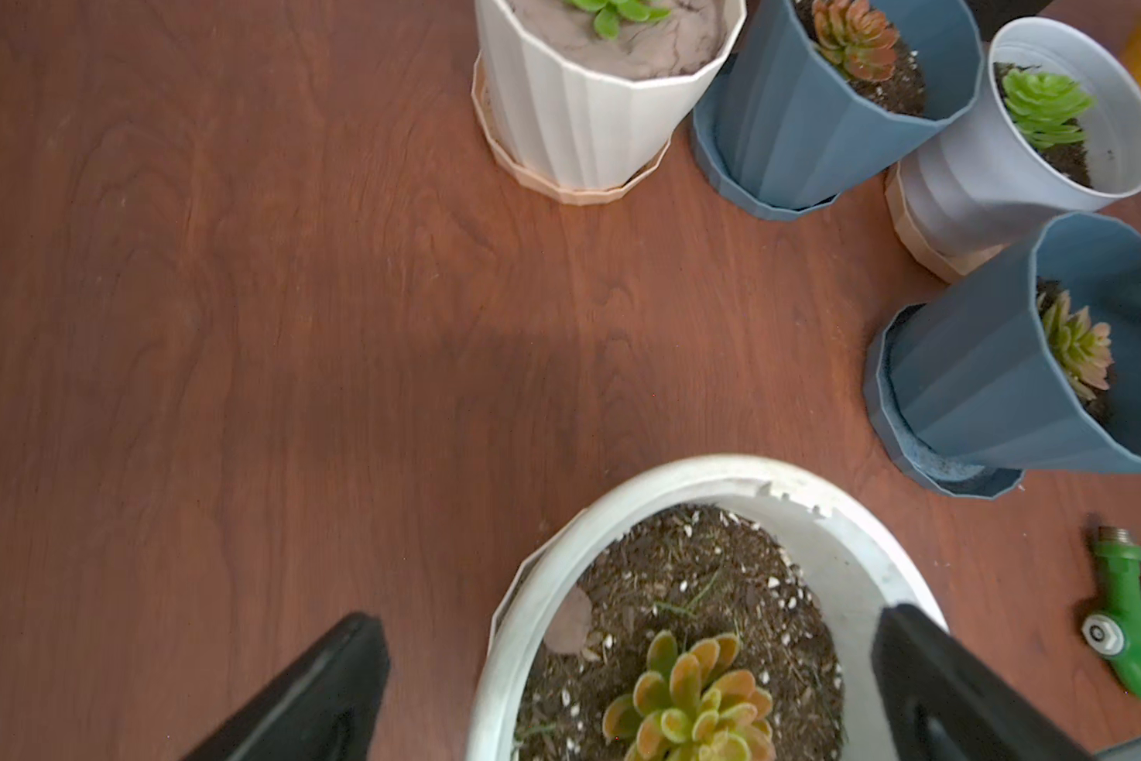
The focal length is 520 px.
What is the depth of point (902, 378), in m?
0.348
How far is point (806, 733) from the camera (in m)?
0.207
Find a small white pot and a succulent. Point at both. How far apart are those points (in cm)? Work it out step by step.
Small white pot: pixel (860, 572), depth ~ 19.4 cm
Succulent: pixel (700, 733), depth ~ 18.0 cm
Difference in the image plane ~ 7.6 cm
Depth difference = 19.4 - 18.0 = 1.4 cm
Total distance = sqrt(difference in the image plane**2 + depth difference**2) = sqrt(7.6**2 + 1.4**2) = 7.7 cm
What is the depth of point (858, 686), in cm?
21.1
